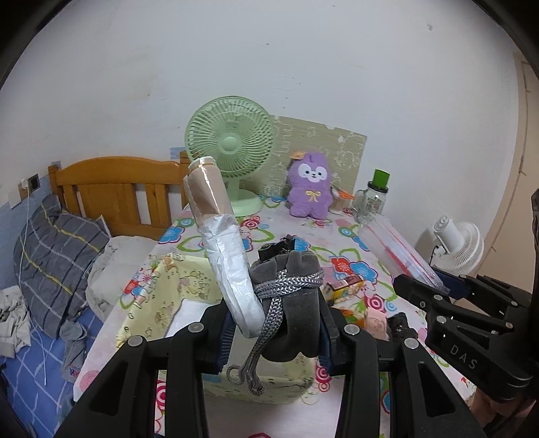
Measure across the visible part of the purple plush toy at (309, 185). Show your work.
True span ≈ 12.3 cm
Edges: (291, 185), (330, 185)
Apparent span = 330 - 291 = 39 px
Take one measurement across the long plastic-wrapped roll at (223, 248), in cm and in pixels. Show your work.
True span ≈ 1.8 cm
Edges: (207, 254), (242, 242)
Apparent span = sqrt((242 - 207)^2 + (254 - 242)^2) = 37 px
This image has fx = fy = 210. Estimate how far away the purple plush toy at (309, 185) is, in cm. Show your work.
Depth = focal length * true span / apparent span = 210 * 12.3 / 39 = 66.2 cm
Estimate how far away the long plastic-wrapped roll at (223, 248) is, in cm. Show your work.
Depth = focal length * true span / apparent span = 210 * 1.8 / 37 = 10.2 cm
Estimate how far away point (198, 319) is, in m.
0.283
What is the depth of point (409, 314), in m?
0.334
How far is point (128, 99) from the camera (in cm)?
51.5
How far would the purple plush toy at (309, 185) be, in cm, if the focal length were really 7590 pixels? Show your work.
Depth = focal length * true span / apparent span = 7590 * 12.3 / 39 = 2393.8 cm
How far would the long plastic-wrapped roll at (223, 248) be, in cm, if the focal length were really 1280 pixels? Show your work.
Depth = focal length * true span / apparent span = 1280 * 1.8 / 37 = 62.3 cm
